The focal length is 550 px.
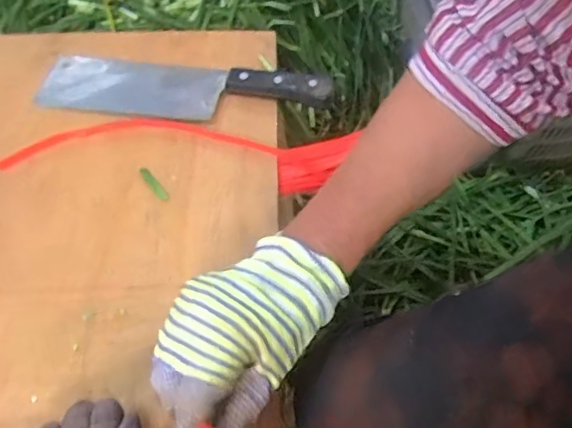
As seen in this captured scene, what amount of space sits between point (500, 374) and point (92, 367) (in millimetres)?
264

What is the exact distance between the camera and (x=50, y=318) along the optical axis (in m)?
0.398

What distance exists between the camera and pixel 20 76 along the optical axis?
54.6 centimetres

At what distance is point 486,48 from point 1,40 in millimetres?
476

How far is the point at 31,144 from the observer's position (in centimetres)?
47.6

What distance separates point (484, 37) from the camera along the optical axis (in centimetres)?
31.0

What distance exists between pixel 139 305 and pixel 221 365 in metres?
0.138

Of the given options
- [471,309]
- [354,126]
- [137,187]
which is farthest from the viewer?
[354,126]

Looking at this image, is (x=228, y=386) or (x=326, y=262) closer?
(x=228, y=386)

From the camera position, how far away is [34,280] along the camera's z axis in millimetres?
415

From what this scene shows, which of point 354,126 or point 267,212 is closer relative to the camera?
point 267,212

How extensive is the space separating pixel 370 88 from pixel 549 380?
1.997 ft

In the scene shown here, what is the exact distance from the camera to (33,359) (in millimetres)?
382

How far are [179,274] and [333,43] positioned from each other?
19.98 inches

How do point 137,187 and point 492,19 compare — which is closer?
point 492,19

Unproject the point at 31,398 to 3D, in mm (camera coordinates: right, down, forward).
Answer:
(-170, 123, 367)

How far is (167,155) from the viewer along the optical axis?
48.1 centimetres

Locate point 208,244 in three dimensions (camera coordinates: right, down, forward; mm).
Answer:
(-61, 24, 431)

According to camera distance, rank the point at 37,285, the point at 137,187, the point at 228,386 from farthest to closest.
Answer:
the point at 137,187
the point at 37,285
the point at 228,386

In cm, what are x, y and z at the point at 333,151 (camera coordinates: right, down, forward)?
(4.2, -5.4, 48.3)

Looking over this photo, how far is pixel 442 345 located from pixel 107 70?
1.296 feet

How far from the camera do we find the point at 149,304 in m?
0.398

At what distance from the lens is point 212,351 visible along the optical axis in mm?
287
